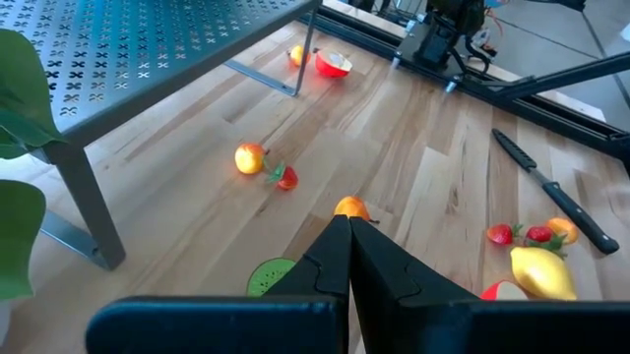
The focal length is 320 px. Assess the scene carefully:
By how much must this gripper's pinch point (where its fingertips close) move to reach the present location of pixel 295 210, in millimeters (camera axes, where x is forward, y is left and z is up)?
(207, 31, -12)

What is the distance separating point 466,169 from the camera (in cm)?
42.3

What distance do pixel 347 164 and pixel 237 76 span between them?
208 millimetres

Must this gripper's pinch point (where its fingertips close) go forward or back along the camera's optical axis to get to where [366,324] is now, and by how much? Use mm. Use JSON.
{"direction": "back", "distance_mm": 30}

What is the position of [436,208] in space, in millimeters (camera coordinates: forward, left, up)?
(362, -136, -33)

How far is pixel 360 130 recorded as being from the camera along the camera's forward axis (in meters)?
0.430

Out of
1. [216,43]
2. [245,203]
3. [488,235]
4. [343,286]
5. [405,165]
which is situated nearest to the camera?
[343,286]

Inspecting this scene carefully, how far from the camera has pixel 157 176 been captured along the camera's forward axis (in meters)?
0.307

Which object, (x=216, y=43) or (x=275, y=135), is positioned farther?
(x=275, y=135)

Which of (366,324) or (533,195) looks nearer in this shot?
(366,324)

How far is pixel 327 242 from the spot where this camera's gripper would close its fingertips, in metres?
0.028

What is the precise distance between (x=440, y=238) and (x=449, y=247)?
1.2 centimetres

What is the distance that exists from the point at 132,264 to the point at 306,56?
30.8 cm

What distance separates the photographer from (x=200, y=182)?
0.314m

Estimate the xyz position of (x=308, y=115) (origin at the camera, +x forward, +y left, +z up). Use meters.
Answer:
(0.426, 0.011, 0.086)

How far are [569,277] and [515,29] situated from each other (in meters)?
4.141

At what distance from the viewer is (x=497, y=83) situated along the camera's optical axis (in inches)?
22.05

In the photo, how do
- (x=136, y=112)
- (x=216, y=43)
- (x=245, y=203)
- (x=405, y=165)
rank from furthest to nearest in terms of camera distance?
(x=405, y=165) > (x=245, y=203) > (x=216, y=43) > (x=136, y=112)

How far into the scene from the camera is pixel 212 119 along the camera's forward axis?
378mm

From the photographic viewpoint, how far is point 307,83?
47.7 cm

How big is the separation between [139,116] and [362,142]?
26.5 cm

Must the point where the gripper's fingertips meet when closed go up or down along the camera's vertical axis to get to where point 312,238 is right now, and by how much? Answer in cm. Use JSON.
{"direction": "down", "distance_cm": 3.6}

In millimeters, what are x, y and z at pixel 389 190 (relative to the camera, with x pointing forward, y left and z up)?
(365, -83, -12)

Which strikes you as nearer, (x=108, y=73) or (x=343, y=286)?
(x=343, y=286)

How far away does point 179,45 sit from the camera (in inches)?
8.69

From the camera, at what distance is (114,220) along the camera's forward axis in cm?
26.8

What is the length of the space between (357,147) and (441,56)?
0.285 meters
